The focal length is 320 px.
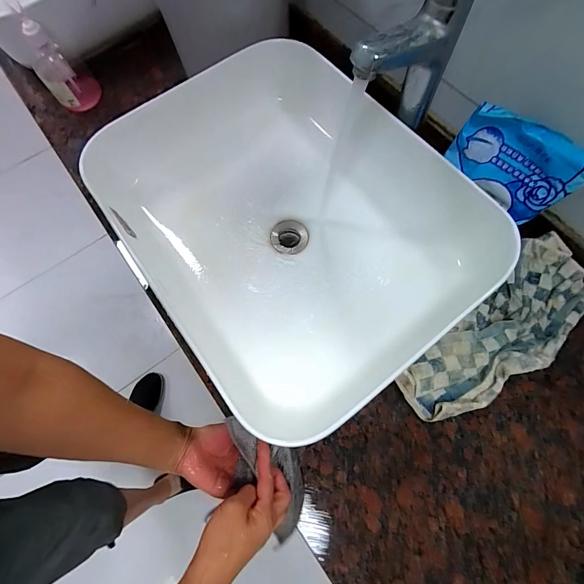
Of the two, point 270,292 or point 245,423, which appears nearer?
point 245,423

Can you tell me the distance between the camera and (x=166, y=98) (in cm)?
48.8

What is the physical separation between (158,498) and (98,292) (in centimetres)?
84.9

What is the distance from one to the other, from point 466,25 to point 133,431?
705mm

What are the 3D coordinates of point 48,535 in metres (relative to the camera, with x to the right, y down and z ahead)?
(-0.368, 0.369, 0.486)

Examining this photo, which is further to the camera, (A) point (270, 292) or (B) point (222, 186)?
(B) point (222, 186)

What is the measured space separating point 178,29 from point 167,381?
3.368ft

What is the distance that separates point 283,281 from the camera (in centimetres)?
48.1

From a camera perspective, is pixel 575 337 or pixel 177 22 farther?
pixel 177 22

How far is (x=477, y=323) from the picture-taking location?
439mm

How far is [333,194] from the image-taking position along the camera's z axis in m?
0.512

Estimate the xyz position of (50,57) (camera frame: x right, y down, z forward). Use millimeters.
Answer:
(-419, -406, 554)

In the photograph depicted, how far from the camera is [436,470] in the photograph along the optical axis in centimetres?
41.0

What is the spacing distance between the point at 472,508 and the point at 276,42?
71.3 cm

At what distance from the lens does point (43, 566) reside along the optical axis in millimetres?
478

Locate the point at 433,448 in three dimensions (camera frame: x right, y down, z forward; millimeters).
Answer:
(188, 208, 419)

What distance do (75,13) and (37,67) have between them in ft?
0.480

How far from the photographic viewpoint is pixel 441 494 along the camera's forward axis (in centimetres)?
40.1

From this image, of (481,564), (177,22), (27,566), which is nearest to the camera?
(481,564)

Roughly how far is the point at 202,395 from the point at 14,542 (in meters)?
0.733

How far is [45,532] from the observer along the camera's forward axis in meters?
0.486

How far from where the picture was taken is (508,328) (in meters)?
0.427

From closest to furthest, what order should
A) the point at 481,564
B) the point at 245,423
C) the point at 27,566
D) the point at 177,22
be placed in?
the point at 245,423 < the point at 481,564 < the point at 27,566 < the point at 177,22
